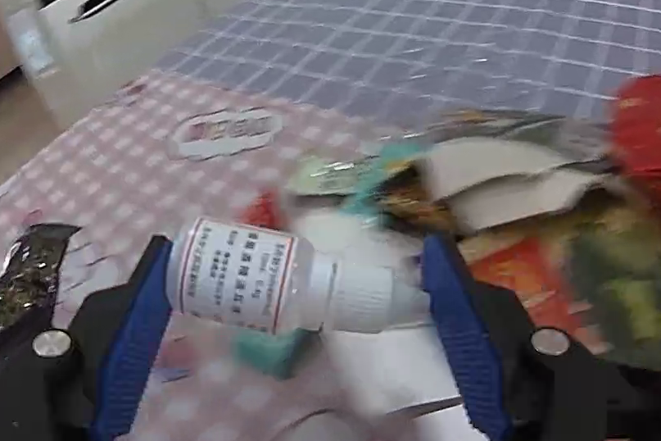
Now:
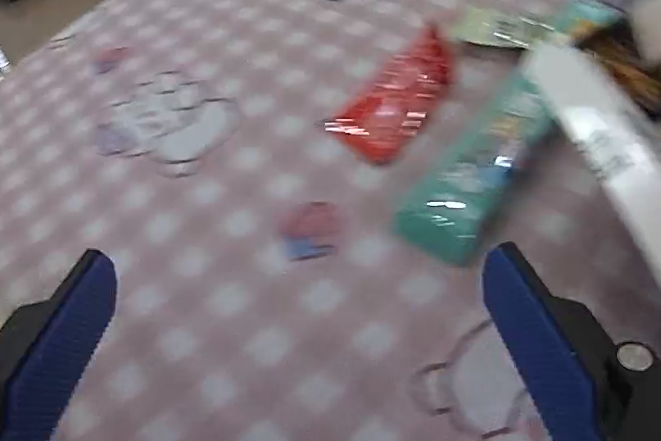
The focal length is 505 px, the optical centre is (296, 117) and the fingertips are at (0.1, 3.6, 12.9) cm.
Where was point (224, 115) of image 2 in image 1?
[115, 270]
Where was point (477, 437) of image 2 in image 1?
out of view
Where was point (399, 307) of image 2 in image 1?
[235, 412]
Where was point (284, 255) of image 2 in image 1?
[156, 378]
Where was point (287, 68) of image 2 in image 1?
[160, 228]
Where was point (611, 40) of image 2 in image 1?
[412, 179]
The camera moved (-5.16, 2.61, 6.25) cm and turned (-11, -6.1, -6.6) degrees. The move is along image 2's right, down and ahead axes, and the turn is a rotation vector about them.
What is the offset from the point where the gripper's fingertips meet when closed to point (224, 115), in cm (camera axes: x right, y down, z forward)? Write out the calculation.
In image 1: (115, 270)
Lens distortion: too large to triangulate
Depth by eye ≈ 24.1 cm
Right of the camera = (x − centre x) × depth / focal length = (224 − 296) × 24.1 / 505 = -3.4 cm
Down from the camera = (y − centre y) × depth / focal length = (115 − 117) × 24.1 / 505 = -0.1 cm
From the fingertips = (right, down, depth) − fingertips = (-3.4, -0.1, 24.1) − (0.1, 3.6, 12.9) = (-3.5, -3.7, 11.2) cm
Would closing now pinch that exact spot? no
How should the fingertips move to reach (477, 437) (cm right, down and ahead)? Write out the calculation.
In image 1: out of view, so can't triangulate
Depth by eye ≈ 11.7 cm
Right of the camera ≈ 5.2 cm
Down from the camera ≈ 9.2 cm
From the fingertips = (right, down, depth) − fingertips = (5.2, 9.2, 11.7) − (0.1, 3.6, 12.9) = (5.1, 5.6, -1.2) cm
Would closing now pinch that exact spot? no
